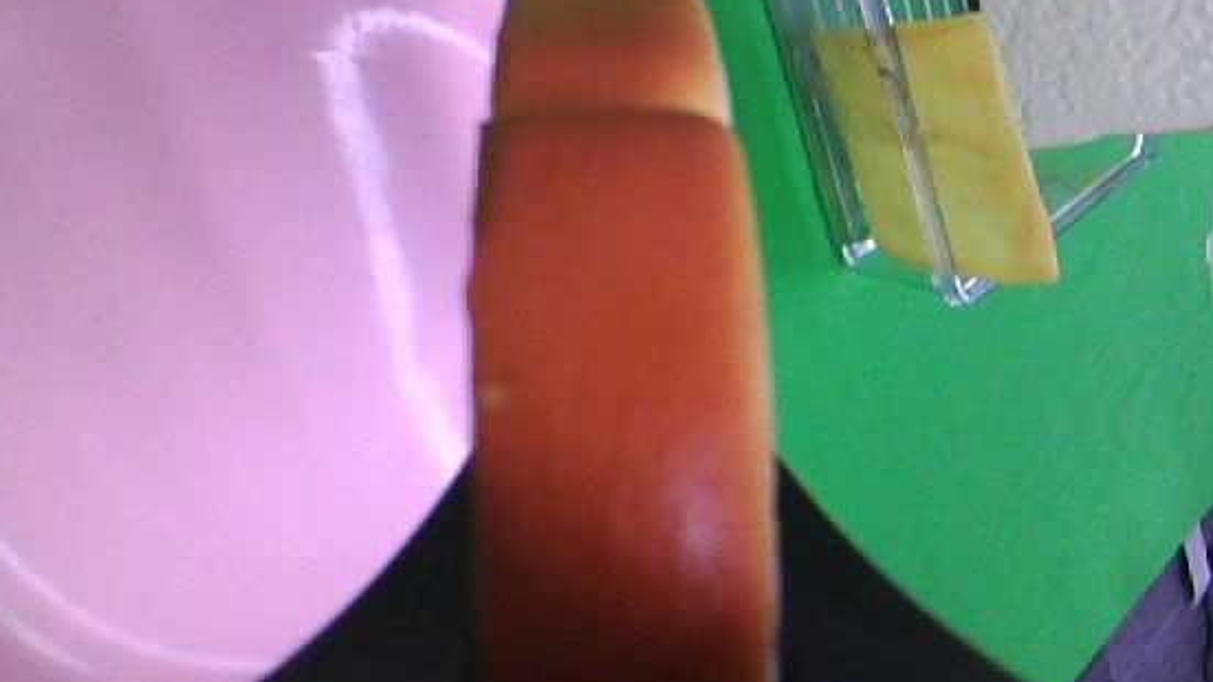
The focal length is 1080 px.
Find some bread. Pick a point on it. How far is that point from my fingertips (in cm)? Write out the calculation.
Where the fingertips would meet: at (611, 494), depth ≈ 12.1 cm
Bread: at (624, 383), depth ≈ 6.3 cm
Ahead = object depth - fingertip depth = 6.3 - 12.1 = -5.8 cm
Right of the fingertips ≈ 0.1 cm
Down from the fingertips ≈ -2.2 cm
Total distance = √(ahead² + right² + down²) = √((-5.8)² + 0.1² + (-2.2)²) = 6.2 cm
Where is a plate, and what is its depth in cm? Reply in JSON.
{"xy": [203, 75], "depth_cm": 24.1}
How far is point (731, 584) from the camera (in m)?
0.06
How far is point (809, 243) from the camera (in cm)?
36.9
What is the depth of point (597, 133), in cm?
7.0
